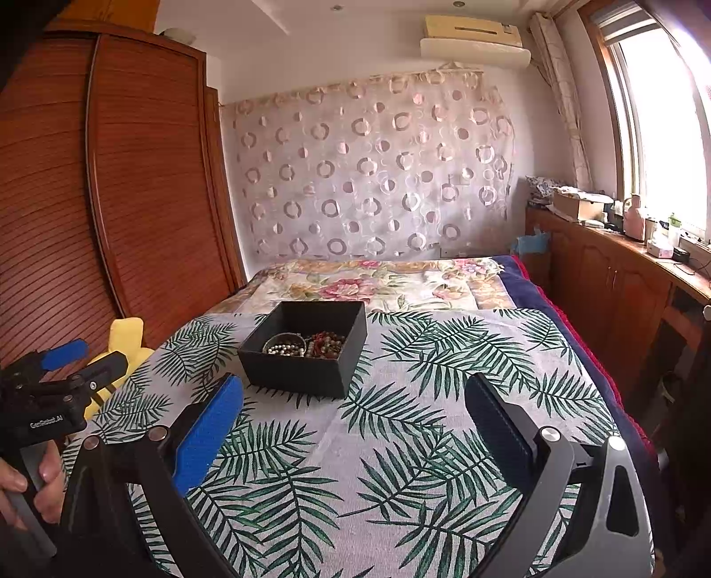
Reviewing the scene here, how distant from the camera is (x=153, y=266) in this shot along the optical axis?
0.879 m

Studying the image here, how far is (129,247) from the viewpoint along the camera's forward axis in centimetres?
74.3

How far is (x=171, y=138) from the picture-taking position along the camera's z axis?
865 mm

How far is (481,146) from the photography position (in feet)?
5.494

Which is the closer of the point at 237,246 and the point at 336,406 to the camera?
the point at 336,406

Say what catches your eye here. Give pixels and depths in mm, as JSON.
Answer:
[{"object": "bed", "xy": [400, 423], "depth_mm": 247}]

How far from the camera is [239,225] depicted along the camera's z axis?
2262 millimetres

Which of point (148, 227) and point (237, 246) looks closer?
point (148, 227)

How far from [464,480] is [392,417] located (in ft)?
0.327

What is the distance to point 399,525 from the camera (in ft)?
0.500

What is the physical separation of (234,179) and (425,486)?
8.240 ft

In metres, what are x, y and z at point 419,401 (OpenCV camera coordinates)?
(0.069, 0.107, 0.271)

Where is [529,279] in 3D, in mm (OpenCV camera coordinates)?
(850, -99, 1135)

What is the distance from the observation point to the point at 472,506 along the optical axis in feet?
0.504

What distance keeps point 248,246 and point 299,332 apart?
219.7 cm

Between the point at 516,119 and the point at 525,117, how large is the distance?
9.9 cm

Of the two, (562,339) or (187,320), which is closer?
(562,339)

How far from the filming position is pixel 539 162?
1626 mm
